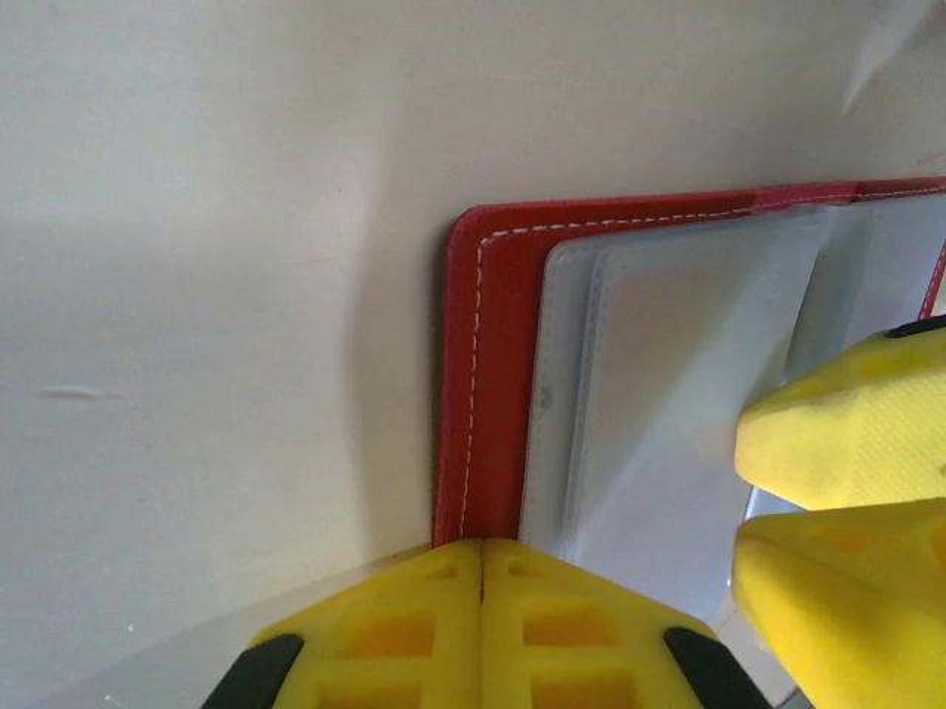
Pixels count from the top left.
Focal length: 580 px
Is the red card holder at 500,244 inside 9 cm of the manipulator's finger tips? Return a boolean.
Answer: true
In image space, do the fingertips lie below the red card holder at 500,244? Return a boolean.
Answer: true
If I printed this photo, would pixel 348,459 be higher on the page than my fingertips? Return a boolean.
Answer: true
